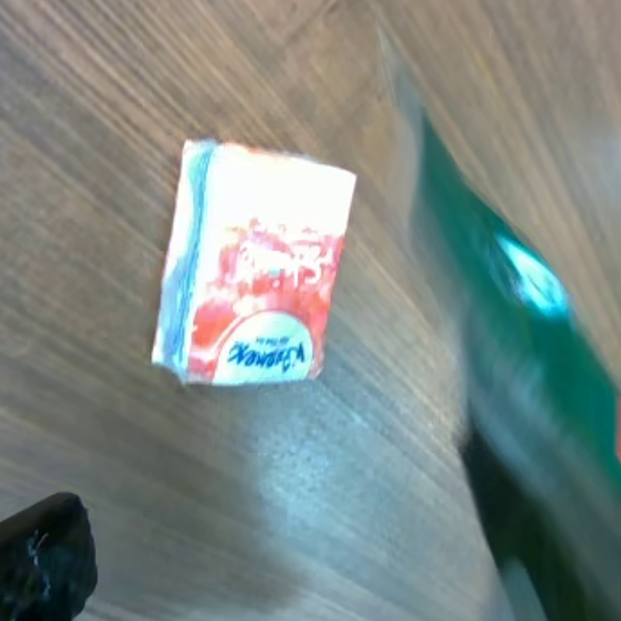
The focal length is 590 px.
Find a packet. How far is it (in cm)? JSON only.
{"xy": [262, 201], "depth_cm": 17.9}
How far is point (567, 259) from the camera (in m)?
0.34
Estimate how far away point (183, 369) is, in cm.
18.1
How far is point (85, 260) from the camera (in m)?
0.18
